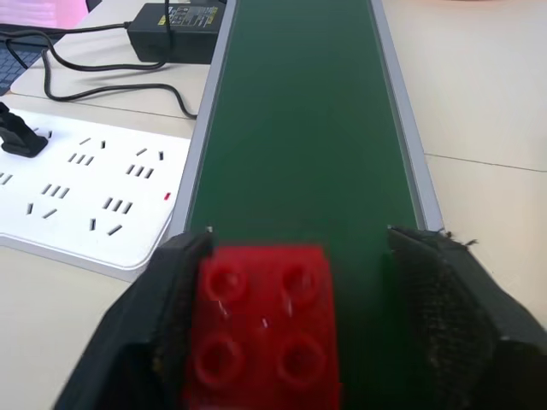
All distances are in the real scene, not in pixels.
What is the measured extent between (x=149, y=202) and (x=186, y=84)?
147 mm

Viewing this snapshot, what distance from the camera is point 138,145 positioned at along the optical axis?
21.1cm

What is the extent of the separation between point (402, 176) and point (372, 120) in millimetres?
33

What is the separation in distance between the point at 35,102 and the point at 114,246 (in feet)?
0.658

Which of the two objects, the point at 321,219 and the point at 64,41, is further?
the point at 64,41

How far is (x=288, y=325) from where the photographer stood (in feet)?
0.259

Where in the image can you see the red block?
(266,329)

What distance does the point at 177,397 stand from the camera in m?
0.069

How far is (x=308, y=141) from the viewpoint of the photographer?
144 millimetres

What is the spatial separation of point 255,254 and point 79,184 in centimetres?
15.3

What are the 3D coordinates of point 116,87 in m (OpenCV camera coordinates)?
(-0.135, -0.102, 0.288)

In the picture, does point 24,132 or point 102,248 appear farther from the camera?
point 24,132

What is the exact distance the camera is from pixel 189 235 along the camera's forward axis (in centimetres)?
9.4

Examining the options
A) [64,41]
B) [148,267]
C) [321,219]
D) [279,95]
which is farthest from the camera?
[64,41]

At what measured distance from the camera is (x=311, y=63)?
0.178m

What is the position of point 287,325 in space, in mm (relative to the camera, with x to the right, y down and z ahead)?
(3, 28, 79)

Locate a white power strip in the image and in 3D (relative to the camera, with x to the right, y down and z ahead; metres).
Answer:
(85, 187), at (-0.109, -0.011, 0.194)

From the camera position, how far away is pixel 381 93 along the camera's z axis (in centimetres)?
16.1

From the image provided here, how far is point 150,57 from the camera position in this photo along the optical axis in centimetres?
30.9
